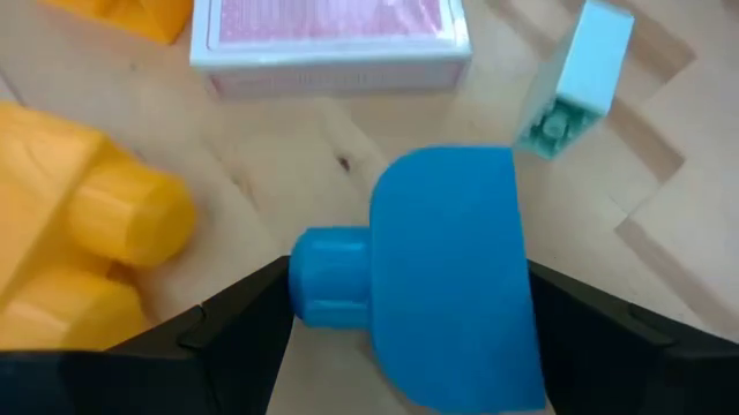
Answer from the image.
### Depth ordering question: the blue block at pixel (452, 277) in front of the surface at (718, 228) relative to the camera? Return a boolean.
true

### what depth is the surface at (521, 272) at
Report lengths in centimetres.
8.6

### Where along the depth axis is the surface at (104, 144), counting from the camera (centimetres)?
9.7

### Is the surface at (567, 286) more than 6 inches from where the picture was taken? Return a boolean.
false

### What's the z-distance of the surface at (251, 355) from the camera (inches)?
2.9

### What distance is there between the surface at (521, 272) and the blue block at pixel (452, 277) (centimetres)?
1.6

